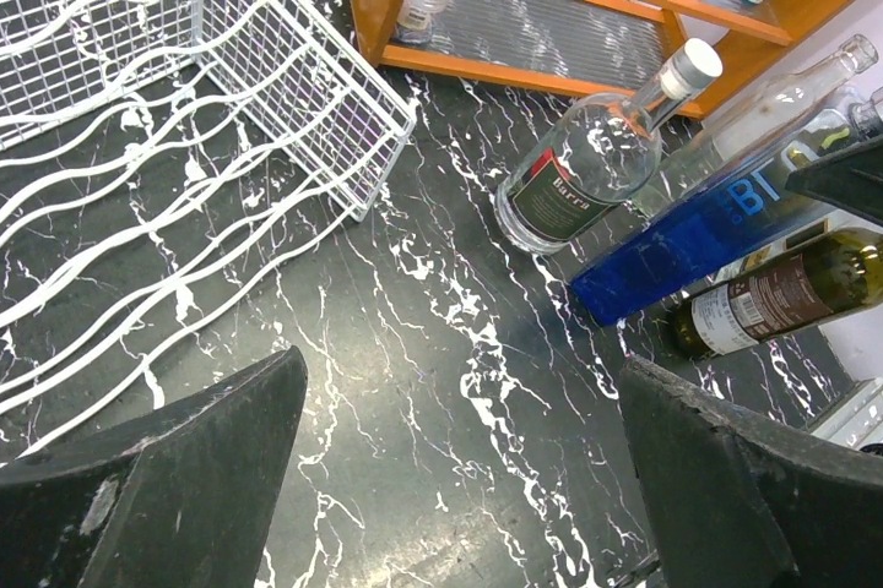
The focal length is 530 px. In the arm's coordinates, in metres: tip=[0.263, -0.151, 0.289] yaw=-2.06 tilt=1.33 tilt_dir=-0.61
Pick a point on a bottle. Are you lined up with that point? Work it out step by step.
Bottle: at (592, 159)
Spot straight below the gripper: (291, 468)
Error right in the picture ≈ 0.182 m
Error up in the picture ≈ 0.234 m
Picture right, in the arm's axes = (cos(yaw), sin(yaw)) = (cos(-2.06), sin(-2.06)) = (-0.470, -0.883)
Picture up, in the arm's axes = (-sin(yaw), cos(yaw)) = (0.883, -0.470)
Move = error right · picture right + error up · picture up = 0.182 · (-0.470, -0.883) + 0.234 · (0.883, -0.470) = (0.121, -0.271) m
Goal = tip + move = (0.263, -0.151) + (0.121, -0.271) = (0.384, -0.422) m
Distance to move = √(0.121² + (-0.271)²) = 0.297 m
Lined up (within 0.02 m)? 0.297 ≥ 0.02, so no
